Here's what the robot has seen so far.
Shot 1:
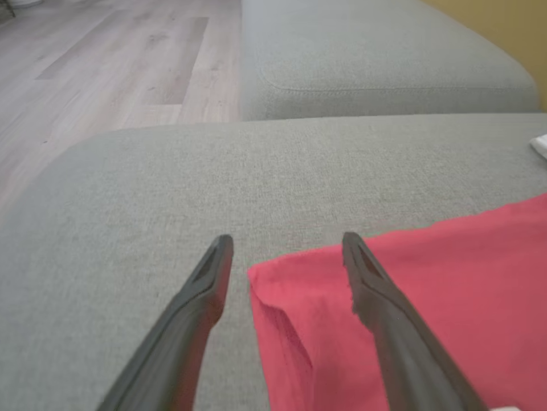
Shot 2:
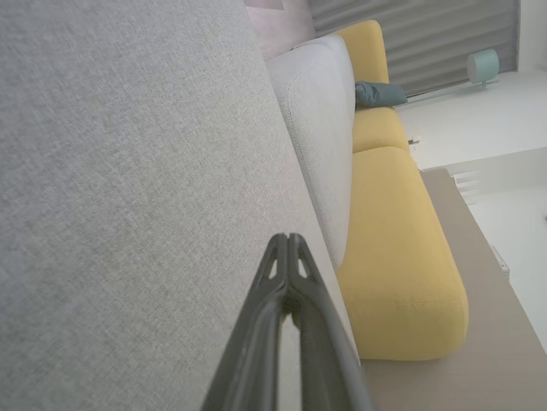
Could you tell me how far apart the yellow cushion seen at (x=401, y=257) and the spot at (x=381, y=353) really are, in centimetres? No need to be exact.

Approximately 32 centimetres.

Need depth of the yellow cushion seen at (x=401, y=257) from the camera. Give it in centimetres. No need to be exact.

Approximately 85 centimetres.

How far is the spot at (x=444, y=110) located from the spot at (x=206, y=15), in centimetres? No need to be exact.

Approximately 308 centimetres.

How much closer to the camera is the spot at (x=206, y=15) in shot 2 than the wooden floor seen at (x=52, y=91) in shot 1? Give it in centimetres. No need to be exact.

97 centimetres.

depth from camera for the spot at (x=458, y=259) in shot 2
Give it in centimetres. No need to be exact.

Approximately 114 centimetres.

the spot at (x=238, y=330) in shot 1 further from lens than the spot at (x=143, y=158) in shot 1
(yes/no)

No.

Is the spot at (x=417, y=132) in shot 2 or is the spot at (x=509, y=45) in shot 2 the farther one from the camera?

The spot at (x=509, y=45) in shot 2.

